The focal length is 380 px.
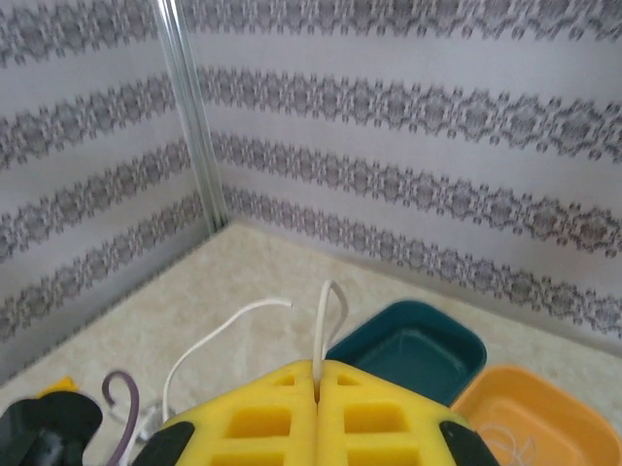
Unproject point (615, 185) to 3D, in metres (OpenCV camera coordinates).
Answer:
(0.385, -0.065, 0.479)

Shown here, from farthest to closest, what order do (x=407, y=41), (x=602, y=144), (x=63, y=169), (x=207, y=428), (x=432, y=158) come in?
1. (x=63, y=169)
2. (x=432, y=158)
3. (x=407, y=41)
4. (x=602, y=144)
5. (x=207, y=428)

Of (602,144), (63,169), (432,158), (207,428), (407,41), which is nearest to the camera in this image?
(207,428)

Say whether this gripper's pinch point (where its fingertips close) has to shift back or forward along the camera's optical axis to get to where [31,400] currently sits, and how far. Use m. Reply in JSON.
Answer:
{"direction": "forward", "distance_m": 0.220}

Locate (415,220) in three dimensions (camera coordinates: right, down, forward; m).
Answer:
(0.184, -0.029, 0.674)

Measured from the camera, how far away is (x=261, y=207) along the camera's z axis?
2.908 feet

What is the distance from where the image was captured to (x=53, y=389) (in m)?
0.591

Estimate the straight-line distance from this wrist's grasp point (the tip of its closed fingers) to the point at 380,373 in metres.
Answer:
0.536

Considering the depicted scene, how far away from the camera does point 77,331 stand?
2.473 ft

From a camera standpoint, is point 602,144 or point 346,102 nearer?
point 602,144

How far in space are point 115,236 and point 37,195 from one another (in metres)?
0.167

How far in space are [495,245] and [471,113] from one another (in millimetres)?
215

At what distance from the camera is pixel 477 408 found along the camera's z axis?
52.2cm

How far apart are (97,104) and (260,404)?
0.747 m

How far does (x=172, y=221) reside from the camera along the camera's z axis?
882 millimetres

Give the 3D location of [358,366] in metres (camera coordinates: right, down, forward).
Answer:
(0.073, 0.203, 0.598)

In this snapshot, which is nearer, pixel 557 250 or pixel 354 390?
pixel 354 390

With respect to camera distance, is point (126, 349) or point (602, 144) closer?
point (602, 144)

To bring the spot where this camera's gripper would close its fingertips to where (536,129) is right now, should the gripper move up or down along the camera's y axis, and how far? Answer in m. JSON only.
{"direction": "up", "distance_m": 0.176}

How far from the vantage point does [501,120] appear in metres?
0.516

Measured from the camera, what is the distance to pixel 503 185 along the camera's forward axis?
0.558 m

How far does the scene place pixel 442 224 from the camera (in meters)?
0.646

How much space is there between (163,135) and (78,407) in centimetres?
59.5

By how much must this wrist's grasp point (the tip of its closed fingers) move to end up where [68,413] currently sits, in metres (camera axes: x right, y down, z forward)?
(-0.209, 0.116, 0.232)

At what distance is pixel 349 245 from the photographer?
31.24 inches

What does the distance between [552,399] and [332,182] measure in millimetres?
481

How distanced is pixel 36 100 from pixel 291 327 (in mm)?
549
